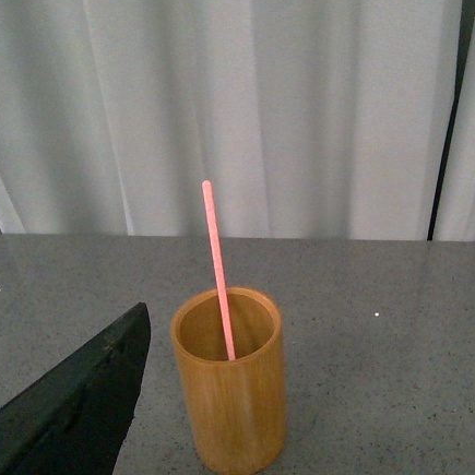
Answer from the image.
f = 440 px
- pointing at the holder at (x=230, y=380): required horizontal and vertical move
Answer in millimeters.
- 44 mm left, 171 mm down
